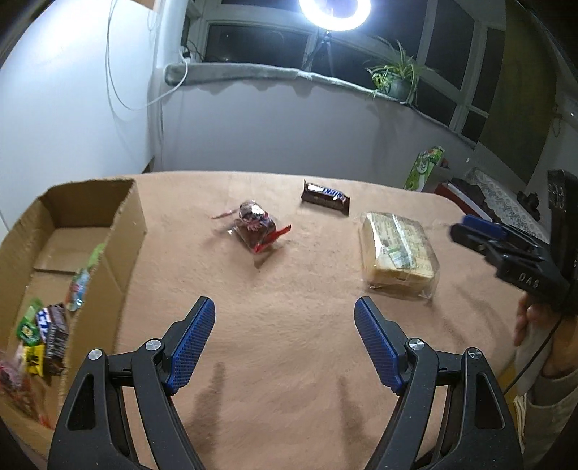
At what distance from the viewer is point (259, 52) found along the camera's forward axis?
39.12 inches

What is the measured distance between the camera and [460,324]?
19.1cm

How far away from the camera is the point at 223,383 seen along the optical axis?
128mm

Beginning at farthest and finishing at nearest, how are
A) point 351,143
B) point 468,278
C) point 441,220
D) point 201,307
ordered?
point 351,143 > point 441,220 > point 468,278 > point 201,307

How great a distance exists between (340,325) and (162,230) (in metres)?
0.209

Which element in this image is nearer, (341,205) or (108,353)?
(108,353)

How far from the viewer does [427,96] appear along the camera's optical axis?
1270 mm

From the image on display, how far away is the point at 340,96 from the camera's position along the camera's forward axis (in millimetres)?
626

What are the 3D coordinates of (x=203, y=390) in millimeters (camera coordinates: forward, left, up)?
(121, 55, -101)

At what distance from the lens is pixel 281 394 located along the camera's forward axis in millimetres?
129

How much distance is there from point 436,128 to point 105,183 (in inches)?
45.37

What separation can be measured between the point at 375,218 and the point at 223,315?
20.5cm

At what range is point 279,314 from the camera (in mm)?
179

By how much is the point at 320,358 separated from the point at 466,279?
0.888ft

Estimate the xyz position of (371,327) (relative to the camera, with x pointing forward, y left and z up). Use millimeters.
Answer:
(90, -39, -38)

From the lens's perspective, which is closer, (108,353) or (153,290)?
(108,353)

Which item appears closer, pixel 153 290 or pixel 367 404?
pixel 367 404

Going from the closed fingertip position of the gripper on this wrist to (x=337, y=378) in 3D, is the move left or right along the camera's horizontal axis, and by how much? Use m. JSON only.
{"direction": "right", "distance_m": 0.041}

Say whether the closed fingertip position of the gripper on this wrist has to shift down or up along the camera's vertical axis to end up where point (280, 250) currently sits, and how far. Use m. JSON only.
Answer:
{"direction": "up", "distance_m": 0.025}

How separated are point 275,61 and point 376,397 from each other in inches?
61.24

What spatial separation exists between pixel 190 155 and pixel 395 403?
803mm

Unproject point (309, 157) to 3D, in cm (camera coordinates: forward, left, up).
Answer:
(76.7, -9.2, 30.8)

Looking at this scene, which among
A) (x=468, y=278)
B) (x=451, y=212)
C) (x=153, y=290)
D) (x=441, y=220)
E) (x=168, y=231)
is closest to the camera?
(x=153, y=290)

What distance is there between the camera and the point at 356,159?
808 mm

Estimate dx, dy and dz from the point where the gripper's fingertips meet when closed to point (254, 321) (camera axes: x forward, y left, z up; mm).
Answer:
(40, 23, -29)

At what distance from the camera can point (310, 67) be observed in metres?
0.599

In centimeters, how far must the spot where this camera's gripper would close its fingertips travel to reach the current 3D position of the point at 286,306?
5.9
